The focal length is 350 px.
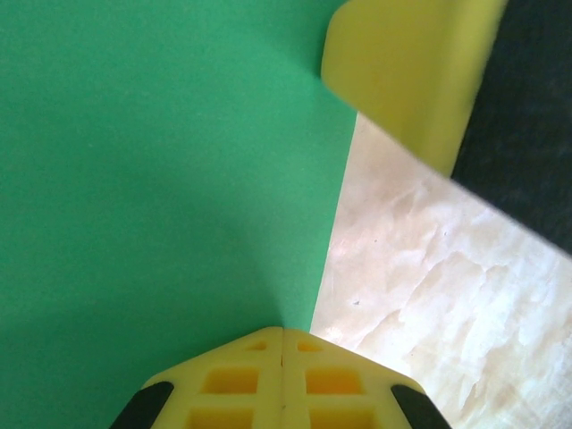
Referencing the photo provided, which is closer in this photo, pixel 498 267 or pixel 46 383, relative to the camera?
pixel 46 383

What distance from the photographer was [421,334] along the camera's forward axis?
129 millimetres

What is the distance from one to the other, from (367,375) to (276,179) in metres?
0.04

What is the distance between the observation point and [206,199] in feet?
0.23

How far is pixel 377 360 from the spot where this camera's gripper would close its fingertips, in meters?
0.04

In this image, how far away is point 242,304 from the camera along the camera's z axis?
3.26 inches

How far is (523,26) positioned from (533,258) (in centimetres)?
15.9

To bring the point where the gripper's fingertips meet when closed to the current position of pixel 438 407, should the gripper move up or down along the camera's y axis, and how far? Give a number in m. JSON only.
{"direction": "down", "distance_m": 0.049}

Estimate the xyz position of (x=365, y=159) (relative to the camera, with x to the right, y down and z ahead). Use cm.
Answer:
(2.2, -1.5, 9.2)

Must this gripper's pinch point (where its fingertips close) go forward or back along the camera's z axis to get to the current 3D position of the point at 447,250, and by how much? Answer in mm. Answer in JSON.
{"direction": "forward", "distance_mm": 29}

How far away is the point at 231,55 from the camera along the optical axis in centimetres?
6.6

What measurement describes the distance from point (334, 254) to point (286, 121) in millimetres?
39

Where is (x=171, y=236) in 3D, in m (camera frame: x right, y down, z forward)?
(-0.022, 0.004, 0.069)

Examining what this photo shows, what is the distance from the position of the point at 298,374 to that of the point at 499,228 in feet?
0.37

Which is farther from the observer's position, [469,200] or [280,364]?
[469,200]

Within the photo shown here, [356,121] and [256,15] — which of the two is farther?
[356,121]

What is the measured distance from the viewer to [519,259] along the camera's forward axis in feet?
0.51

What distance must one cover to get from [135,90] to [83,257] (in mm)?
31

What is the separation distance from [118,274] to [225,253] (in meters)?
0.02

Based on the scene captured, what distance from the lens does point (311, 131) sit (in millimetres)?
79

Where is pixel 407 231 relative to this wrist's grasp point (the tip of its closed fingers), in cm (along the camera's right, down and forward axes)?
(3.8, -3.0, 1.5)

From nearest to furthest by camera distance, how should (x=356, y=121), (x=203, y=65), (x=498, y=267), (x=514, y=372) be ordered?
(x=203, y=65)
(x=356, y=121)
(x=498, y=267)
(x=514, y=372)

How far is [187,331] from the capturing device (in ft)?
0.25

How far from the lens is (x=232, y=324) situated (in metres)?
0.08

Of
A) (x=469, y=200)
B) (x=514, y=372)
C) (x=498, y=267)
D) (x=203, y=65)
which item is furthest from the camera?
(x=514, y=372)

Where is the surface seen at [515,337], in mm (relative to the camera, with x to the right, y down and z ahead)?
(119, 61, 176)

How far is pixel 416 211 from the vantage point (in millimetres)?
108
